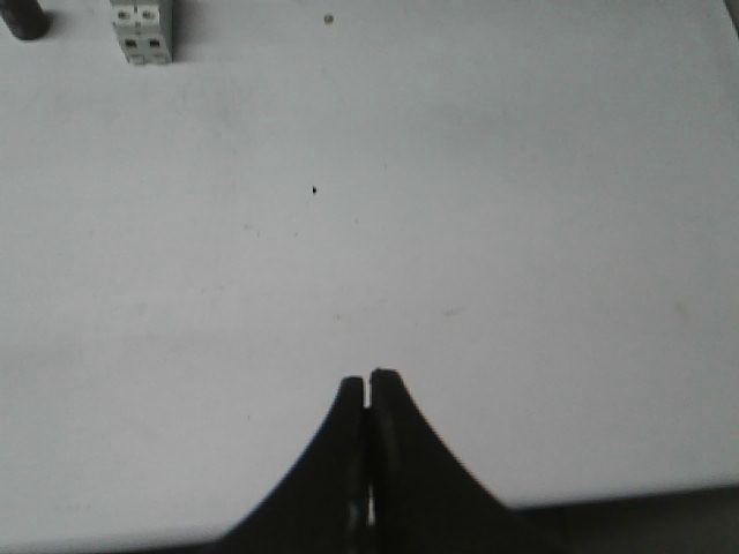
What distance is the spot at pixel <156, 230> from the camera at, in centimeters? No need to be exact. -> ~42 centimeters
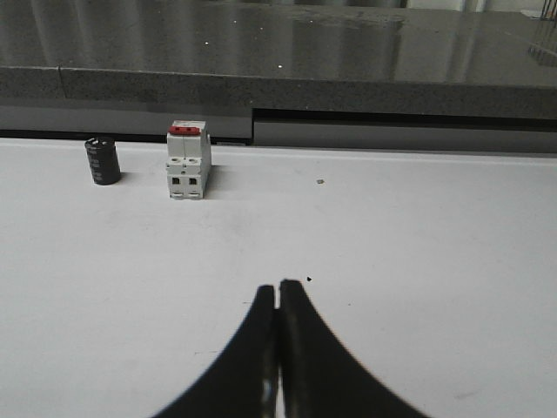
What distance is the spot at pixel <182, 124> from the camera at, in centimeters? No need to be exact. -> ~47 centimeters
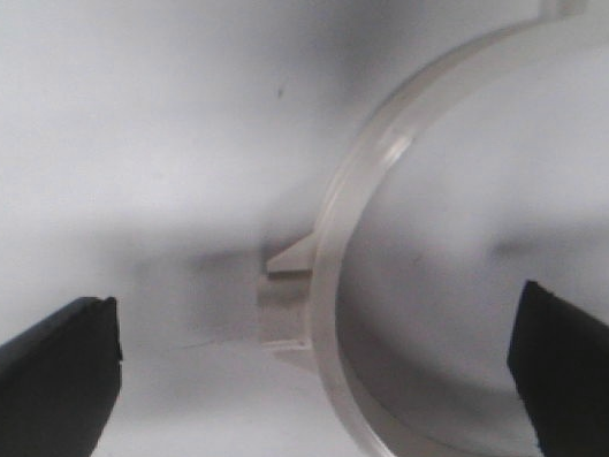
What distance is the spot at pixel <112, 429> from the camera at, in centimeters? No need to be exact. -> ~16 centimeters
